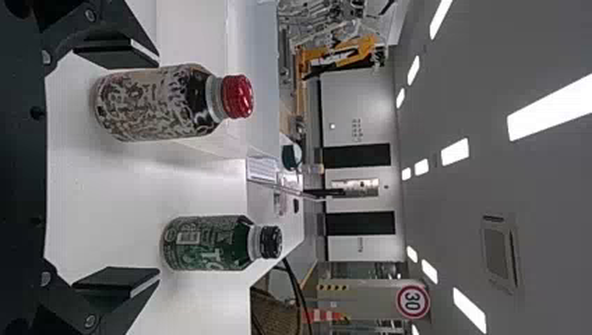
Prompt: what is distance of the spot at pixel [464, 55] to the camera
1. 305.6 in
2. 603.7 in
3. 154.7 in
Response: 3. 154.7 in

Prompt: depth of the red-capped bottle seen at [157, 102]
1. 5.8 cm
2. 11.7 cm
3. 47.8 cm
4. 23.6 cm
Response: 4. 23.6 cm

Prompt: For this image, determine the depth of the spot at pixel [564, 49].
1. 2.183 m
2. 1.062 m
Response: 1. 2.183 m

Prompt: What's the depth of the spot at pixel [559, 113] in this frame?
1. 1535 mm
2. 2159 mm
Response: 2. 2159 mm

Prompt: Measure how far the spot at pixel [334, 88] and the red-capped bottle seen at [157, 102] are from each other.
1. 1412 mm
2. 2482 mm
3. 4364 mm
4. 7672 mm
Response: 4. 7672 mm

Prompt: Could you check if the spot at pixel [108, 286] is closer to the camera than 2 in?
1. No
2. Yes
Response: 1. No

